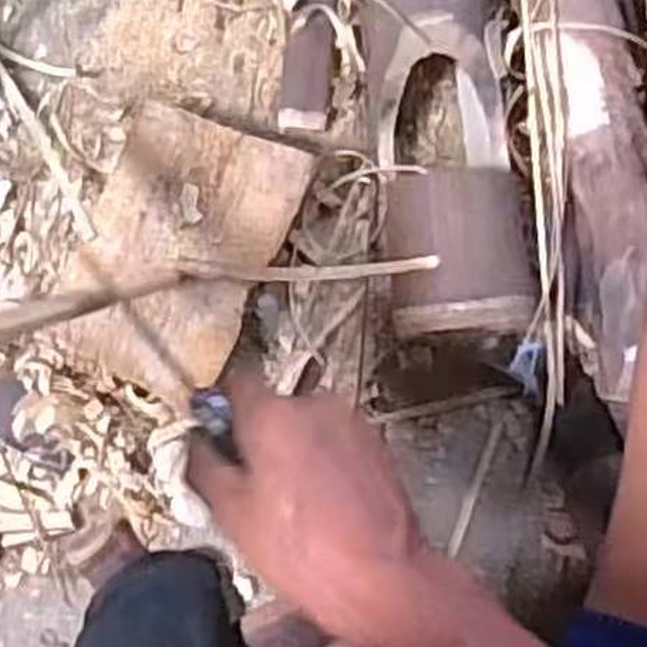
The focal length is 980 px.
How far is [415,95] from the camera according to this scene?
63.8cm

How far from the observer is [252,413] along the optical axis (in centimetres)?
46.3

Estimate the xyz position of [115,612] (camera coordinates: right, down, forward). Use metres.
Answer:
(-0.124, 0.166, 0.593)

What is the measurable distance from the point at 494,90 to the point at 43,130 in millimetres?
284

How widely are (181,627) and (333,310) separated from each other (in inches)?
8.14

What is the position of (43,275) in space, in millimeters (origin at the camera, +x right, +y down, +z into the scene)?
(-180, -31, 613)

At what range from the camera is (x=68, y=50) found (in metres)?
0.615

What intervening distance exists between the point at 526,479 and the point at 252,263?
8.23 inches

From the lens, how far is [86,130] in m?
0.614

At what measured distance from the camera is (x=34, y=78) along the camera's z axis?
61.3 cm

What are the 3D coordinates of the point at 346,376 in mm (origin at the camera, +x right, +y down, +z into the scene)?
(12, 30, 628)

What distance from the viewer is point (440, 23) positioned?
0.575 metres

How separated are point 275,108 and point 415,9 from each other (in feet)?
0.365

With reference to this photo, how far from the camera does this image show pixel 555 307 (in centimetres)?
60.4

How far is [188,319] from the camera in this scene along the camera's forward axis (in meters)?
0.581

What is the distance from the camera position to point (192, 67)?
61.9cm
